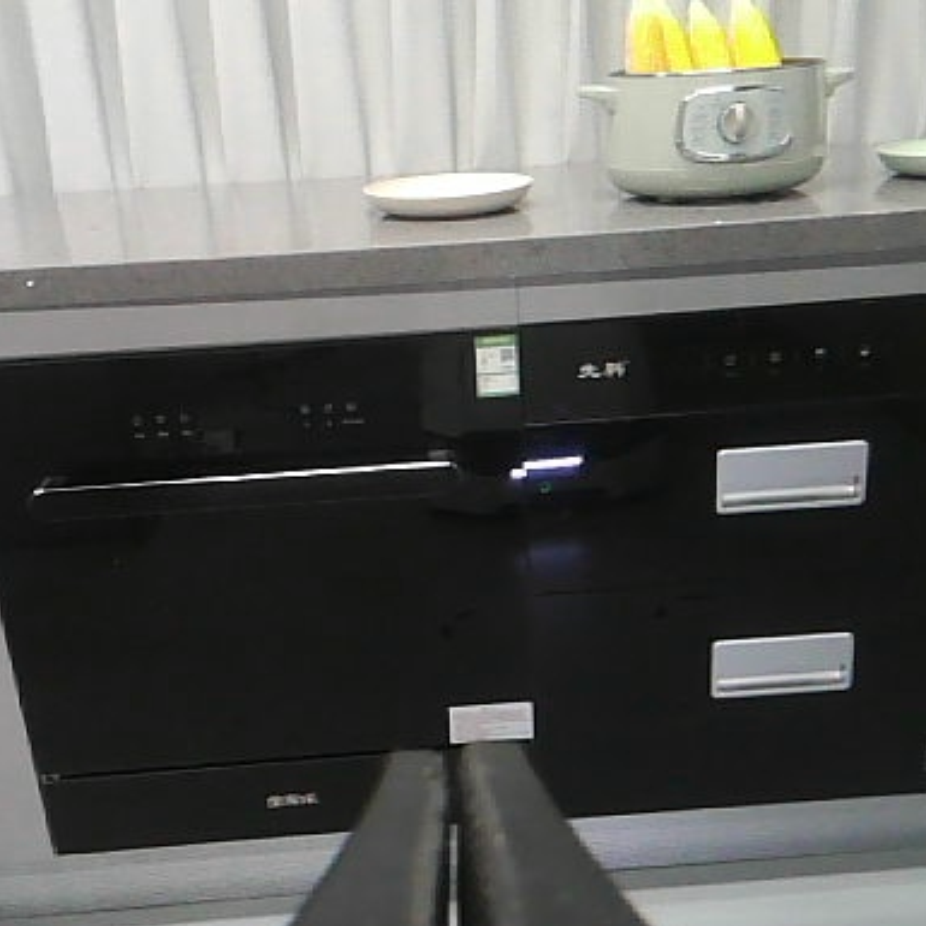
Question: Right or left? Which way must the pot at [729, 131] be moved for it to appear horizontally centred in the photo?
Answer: Left.

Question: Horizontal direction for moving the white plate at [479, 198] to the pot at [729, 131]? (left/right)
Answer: Right.

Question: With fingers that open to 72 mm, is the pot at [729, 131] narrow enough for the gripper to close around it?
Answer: No.

